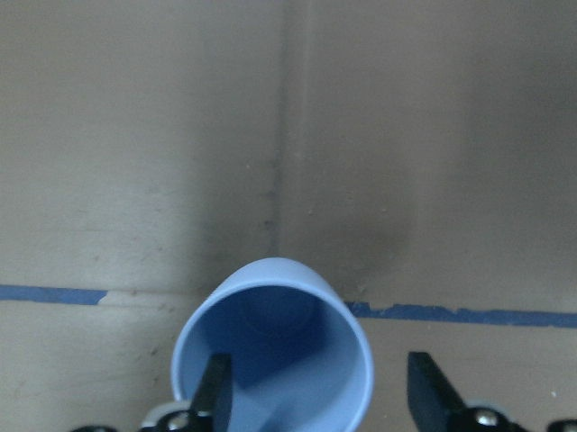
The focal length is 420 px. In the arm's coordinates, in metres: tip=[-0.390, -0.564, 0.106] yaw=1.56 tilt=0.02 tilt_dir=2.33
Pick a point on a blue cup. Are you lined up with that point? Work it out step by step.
Blue cup: pixel (303, 373)
Where the gripper would land: (309, 296)
Gap right in the picture ≈ -0.006 m
Gap up in the picture ≈ -0.030 m
Picture right, in the arm's axes = (cos(yaw), sin(yaw)) = (cos(1.56), sin(1.56)) = (0.011, 1.000)
Picture up, in the arm's axes = (-sin(yaw), cos(yaw)) = (-1.000, 0.011)
Move = gap right × picture right + gap up × picture up = -0.006 × (0.011, 1.000) + (-0.030) × (-1.000, 0.011) = (0.030, -0.006) m
Target = tip + move = (-0.390, -0.564) + (0.030, -0.006) = (-0.360, -0.570) m
Length of the move = √(0.030² + (-0.006)²) = 0.031 m
Lined up (within 0.02 m)? 0.031 ≥ 0.02, so no
